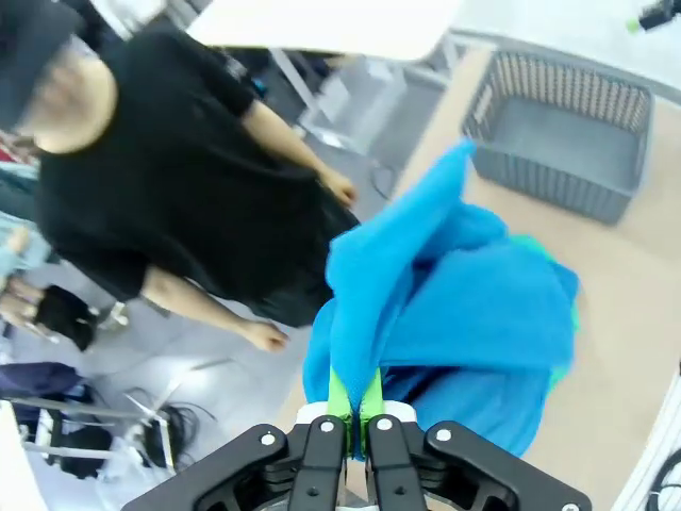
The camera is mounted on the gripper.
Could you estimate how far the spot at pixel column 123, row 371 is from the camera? about 2.14 metres
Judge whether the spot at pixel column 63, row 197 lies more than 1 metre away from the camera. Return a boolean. false
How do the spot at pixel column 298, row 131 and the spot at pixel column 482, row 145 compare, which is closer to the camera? the spot at pixel column 482, row 145
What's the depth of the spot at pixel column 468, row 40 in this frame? about 1.88 metres
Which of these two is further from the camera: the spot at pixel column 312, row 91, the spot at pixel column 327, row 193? the spot at pixel column 312, row 91
